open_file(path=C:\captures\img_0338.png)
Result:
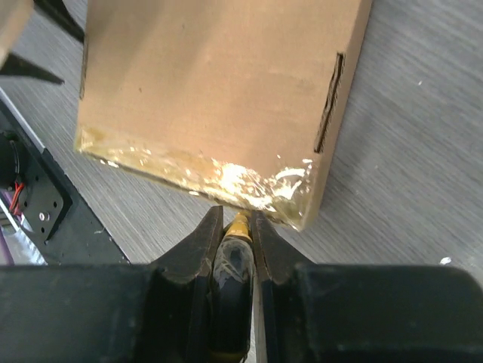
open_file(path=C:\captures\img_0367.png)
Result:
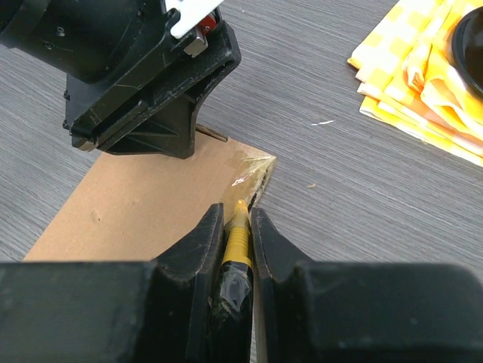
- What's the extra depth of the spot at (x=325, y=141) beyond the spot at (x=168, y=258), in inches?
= 7.6
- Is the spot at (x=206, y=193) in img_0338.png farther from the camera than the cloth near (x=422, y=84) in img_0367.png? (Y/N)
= N
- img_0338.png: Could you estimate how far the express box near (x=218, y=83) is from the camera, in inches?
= 6.9
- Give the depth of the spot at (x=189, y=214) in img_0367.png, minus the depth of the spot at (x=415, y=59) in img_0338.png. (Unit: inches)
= 2.5
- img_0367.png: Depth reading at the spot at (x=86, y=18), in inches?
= 4.5
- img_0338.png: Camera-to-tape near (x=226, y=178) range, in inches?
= 7.0
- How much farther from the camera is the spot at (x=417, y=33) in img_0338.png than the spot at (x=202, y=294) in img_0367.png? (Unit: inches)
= 3.6
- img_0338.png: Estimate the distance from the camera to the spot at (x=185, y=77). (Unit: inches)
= 7.3
